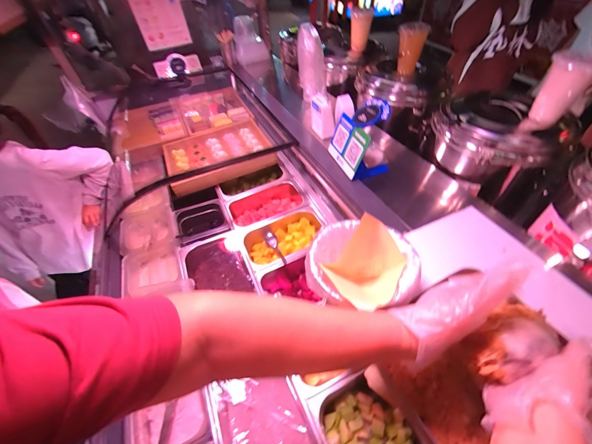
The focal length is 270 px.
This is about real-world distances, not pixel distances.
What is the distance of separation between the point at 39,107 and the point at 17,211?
0.583 metres

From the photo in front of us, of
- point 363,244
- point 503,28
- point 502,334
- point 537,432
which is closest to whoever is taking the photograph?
point 537,432

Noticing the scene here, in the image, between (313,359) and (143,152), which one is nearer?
(313,359)

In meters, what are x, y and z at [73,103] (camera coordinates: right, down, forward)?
(-0.935, -0.498, 1.113)

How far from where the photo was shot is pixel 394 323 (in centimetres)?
30.6

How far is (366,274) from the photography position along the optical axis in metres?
0.471

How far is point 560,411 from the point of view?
0.212 m

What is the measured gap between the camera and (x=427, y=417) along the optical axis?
13.91 inches

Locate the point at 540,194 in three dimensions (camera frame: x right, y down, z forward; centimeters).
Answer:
(64.4, -7.2, 69.7)

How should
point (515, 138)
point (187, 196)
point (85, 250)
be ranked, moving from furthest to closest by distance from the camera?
1. point (187, 196)
2. point (85, 250)
3. point (515, 138)

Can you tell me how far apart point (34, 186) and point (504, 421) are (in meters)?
1.096

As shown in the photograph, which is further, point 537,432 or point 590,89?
point 590,89

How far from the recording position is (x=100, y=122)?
4.022 ft

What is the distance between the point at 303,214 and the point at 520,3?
153.6 centimetres

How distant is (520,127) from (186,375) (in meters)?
0.870

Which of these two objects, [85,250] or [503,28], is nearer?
[85,250]

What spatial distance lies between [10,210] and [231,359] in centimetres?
95.1

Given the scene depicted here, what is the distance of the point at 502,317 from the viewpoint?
11.49 inches

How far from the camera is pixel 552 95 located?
59.4 centimetres

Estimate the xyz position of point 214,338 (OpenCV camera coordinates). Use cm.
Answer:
(-7.7, 11.0, 25.0)

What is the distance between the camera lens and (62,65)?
1.233 metres

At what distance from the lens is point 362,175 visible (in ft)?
2.445

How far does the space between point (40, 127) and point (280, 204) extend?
111.4 cm
